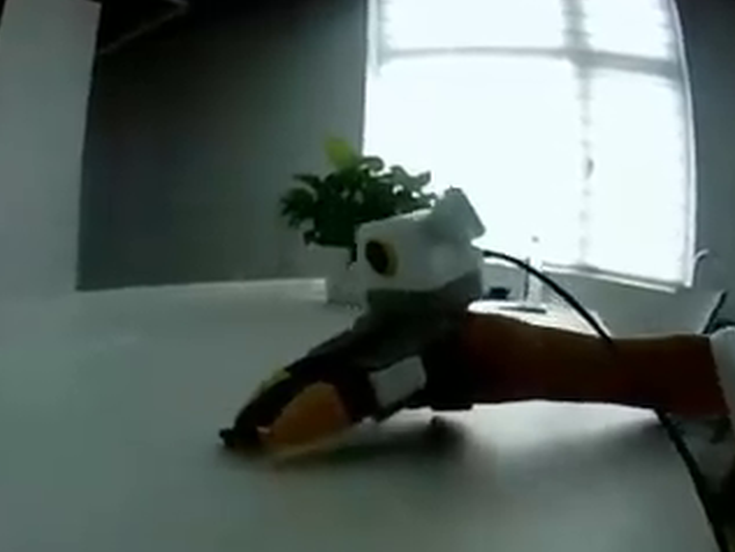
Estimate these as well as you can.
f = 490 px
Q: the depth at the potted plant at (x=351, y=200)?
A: 108cm
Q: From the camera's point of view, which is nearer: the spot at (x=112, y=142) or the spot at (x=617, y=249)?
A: the spot at (x=617, y=249)
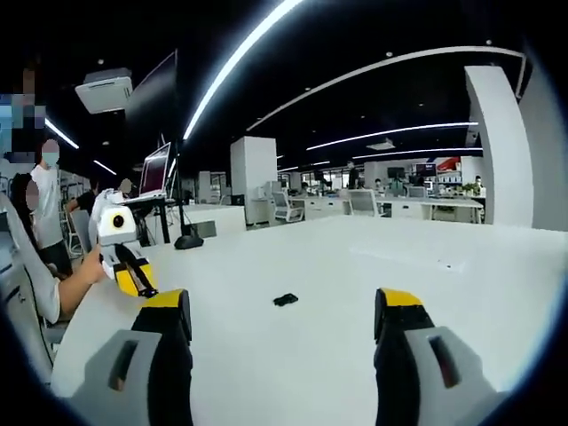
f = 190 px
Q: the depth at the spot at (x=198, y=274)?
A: 34cm
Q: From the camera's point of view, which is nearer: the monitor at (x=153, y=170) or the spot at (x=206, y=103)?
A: the monitor at (x=153, y=170)
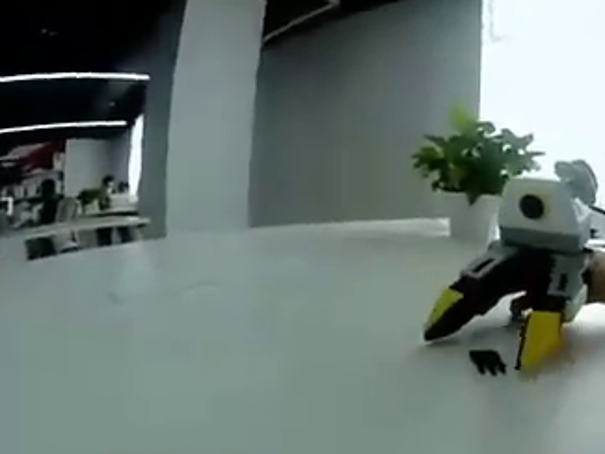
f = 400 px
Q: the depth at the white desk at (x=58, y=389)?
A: 20cm
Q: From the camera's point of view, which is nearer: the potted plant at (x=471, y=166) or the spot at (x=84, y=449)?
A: the spot at (x=84, y=449)
